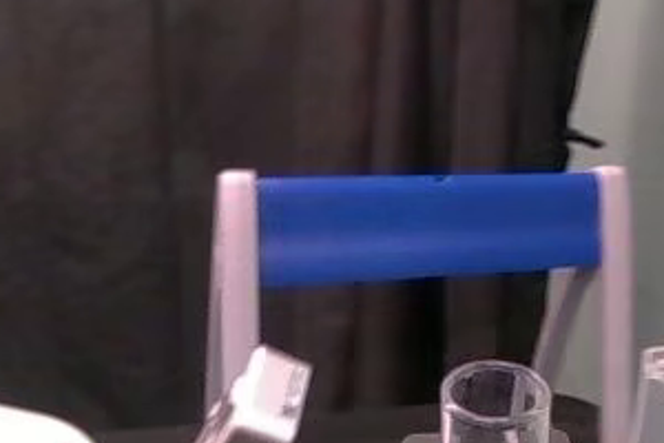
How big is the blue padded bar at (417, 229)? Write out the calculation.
Actual size ≈ 25.1 cm
Opposite edges: (260, 232), (599, 226)
Apparent size = √((599 − 260)² + (232 − 226)²) = 339 px
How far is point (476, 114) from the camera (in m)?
0.936
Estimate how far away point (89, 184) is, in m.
1.236
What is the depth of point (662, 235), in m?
1.250
